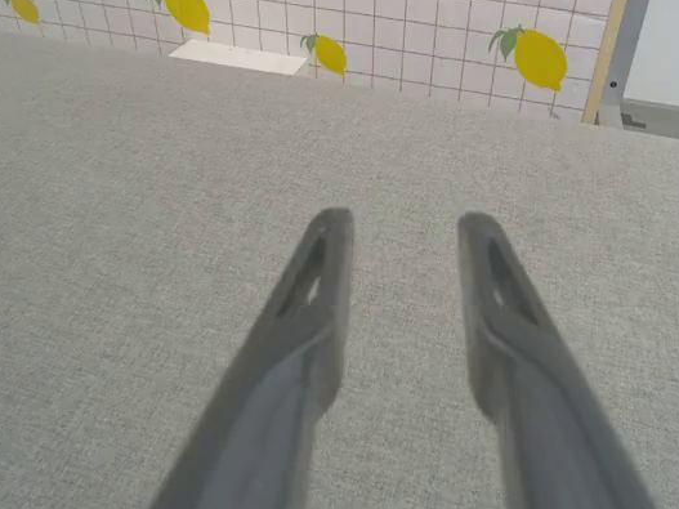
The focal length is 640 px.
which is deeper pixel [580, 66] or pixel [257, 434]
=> Pixel [580, 66].
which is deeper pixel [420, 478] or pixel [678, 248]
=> Pixel [678, 248].
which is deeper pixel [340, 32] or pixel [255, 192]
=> Pixel [340, 32].
